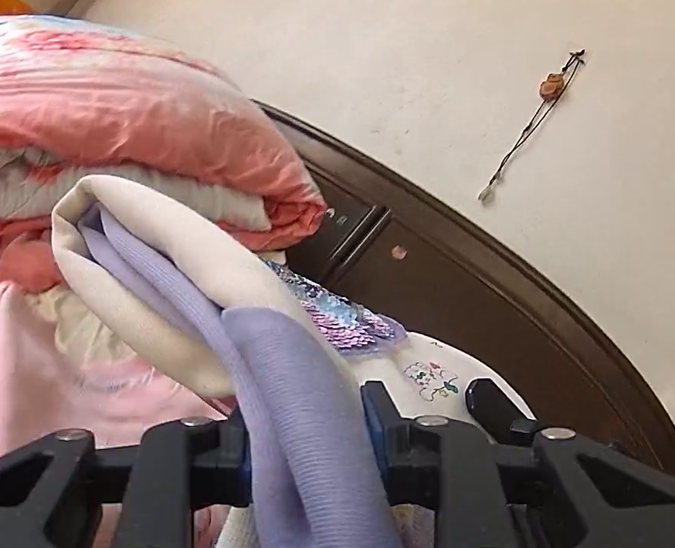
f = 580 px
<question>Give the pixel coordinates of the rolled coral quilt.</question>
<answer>(113, 137)</answer>
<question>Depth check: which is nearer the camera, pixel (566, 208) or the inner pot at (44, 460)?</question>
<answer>This photo doesn't show any inner pot.</answer>
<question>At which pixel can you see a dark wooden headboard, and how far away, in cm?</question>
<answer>(476, 291), 99.0 cm</answer>
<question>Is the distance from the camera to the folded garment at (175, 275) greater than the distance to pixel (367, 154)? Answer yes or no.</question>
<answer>no</answer>
